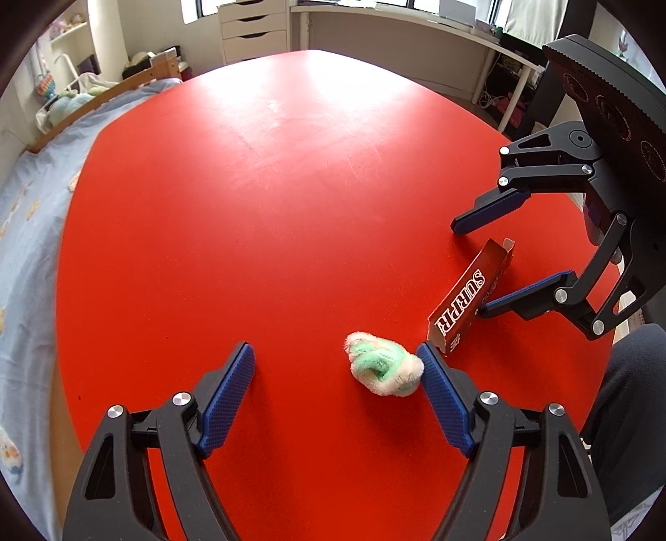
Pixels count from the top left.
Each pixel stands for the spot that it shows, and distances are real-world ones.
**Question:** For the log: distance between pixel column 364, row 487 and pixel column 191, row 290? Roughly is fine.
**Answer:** 139 mm

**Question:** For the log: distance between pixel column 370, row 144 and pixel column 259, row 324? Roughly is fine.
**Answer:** 178 mm

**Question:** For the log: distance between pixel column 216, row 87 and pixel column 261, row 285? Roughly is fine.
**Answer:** 379 mm

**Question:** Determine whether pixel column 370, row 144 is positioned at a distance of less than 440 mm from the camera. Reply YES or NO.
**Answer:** YES

